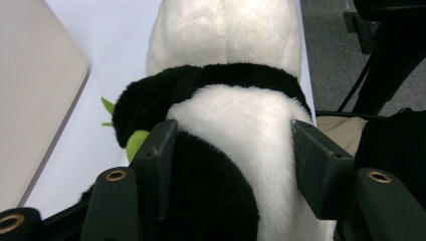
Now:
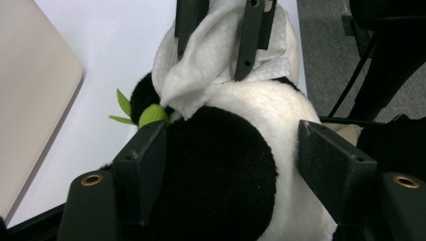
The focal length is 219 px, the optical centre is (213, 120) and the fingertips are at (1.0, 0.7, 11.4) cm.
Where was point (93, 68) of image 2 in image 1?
[98, 64]
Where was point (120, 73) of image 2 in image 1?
[123, 68]
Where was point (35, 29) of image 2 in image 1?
[43, 24]
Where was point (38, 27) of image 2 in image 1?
[46, 22]
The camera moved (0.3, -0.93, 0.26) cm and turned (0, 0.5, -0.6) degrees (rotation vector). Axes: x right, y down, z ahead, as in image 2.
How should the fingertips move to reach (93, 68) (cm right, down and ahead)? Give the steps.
Match in image 1: (98, 64)
Lens distortion: small
Without the rotation = (98, 64) rotated by (0, -0.5, 0.6) degrees = (96, 63)
Parallax in y = 63 - 68 = -5 px, too small to triangulate
Depth ~ 30.2 cm
Right of the camera = (x - centre x) * depth / focal length = (93 - 213) * 30.2 / 219 = -16.5 cm
Down from the camera = (y - centre y) * depth / focal length = (68 - 120) * 30.2 / 219 = -7.2 cm
From the fingertips = (right, down, depth) - fingertips = (-16.5, -7.2, 30.2) - (1.0, 0.7, 11.4) = (-17.5, -7.9, 18.8) cm
Is that point where the fingertips would close? no
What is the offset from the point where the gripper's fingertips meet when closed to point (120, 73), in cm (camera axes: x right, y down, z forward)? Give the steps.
Match in image 1: (123, 68)
Lens distortion: small
Without the rotation = (123, 68) rotated by (0, -0.5, 0.6) degrees = (121, 67)
Parallax in y = 67 - 73 = -6 px, too small to triangulate
Depth ~ 29.5 cm
Right of the camera = (x - centre x) * depth / focal length = (120 - 213) * 29.5 / 219 = -12.5 cm
Down from the camera = (y - centre y) * depth / focal length = (73 - 120) * 29.5 / 219 = -6.3 cm
From the fingertips = (right, down, depth) - fingertips = (-12.5, -6.3, 29.5) - (1.0, 0.7, 11.4) = (-13.5, -7.0, 18.1) cm
Is that point where the fingertips would close? no
